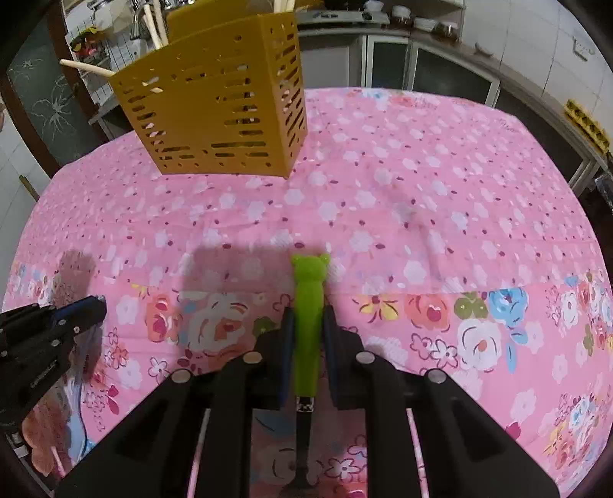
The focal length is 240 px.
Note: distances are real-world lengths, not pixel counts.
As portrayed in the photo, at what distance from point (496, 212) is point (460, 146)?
3.50 inches

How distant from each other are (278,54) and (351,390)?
179 millimetres

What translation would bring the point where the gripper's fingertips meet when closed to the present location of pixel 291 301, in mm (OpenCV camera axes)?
(-10, -8, 4)

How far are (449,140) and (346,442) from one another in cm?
27.8

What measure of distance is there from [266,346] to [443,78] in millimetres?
1323

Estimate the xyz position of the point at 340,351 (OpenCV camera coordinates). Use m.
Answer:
(0.012, 0.037, 0.081)

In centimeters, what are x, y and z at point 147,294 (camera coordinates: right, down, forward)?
(-11.5, 3.1, 14.1)

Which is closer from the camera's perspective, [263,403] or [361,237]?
[263,403]

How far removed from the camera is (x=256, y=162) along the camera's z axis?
178 mm

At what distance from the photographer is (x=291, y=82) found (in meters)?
0.145

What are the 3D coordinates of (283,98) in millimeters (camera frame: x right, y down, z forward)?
(-17, -108, 141)

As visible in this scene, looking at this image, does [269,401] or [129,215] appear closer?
[269,401]

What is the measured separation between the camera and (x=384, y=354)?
0.371 ft

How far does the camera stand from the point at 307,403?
0.097m

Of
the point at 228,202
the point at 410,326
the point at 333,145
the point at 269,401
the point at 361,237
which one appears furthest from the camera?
the point at 333,145

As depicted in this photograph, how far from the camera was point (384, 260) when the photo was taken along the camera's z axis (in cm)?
14.0

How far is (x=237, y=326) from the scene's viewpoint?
12.7 centimetres

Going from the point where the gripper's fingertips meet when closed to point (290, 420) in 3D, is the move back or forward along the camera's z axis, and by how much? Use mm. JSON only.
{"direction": "back", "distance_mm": 29}

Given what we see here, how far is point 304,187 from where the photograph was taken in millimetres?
175

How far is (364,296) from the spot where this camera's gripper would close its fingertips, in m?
0.034

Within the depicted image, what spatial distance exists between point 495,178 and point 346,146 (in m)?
0.156

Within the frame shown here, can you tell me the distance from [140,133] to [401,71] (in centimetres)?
134.9

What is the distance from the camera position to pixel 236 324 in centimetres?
12.8

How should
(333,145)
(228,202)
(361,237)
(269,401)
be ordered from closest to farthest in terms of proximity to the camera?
1. (269,401)
2. (361,237)
3. (228,202)
4. (333,145)

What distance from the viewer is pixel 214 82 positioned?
11.7 cm

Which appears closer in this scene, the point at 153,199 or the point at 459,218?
the point at 459,218

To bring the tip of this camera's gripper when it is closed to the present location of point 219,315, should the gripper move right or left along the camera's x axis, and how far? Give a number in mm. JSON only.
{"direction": "left", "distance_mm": 53}
